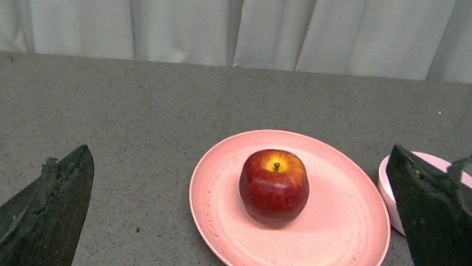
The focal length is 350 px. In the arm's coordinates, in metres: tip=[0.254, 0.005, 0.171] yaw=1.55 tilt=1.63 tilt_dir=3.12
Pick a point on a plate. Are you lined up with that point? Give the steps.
Plate: at (333, 246)
Spot straight below the gripper: below the picture
Offset right in the picture ~ 0.138 m
Offset up in the picture ~ 0.183 m
Picture right, in the arm's axes = (cos(yaw), sin(yaw)) = (cos(1.55), sin(1.55)) = (0.021, 1.000)
Picture up, in the arm's axes = (-sin(yaw), cos(yaw)) = (-1.000, 0.021)
Move = offset right * picture right + offset up * picture up = 0.138 * (0.021, 1.000) + 0.183 * (-1.000, 0.021) = (-0.180, 0.142) m
Target = tip + move = (0.254, 0.005) + (-0.180, 0.142) = (0.074, 0.147) m
Distance to move = sqrt((-0.180)**2 + 0.142**2) = 0.229 m
Lined up (within 0.02 m)? 0.229 >= 0.02, so no
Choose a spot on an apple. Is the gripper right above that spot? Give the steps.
Apple: at (274, 183)
Spot straight below the gripper: below the picture
Offset right in the picture ~ 0.067 m
Offset up in the picture ~ 0.199 m
Picture right, in the arm's axes = (cos(yaw), sin(yaw)) = (cos(1.55), sin(1.55)) = (0.021, 1.000)
Picture up, in the arm's axes = (-sin(yaw), cos(yaw)) = (-1.000, 0.021)
Move = offset right * picture right + offset up * picture up = 0.067 * (0.021, 1.000) + 0.199 * (-1.000, 0.021) = (-0.198, 0.071) m
Target = tip + move = (0.254, 0.005) + (-0.198, 0.071) = (0.056, 0.076) m
Distance to move = sqrt((-0.198)**2 + 0.071**2) = 0.210 m
Lined up (within 0.02 m)? 0.210 >= 0.02, so no
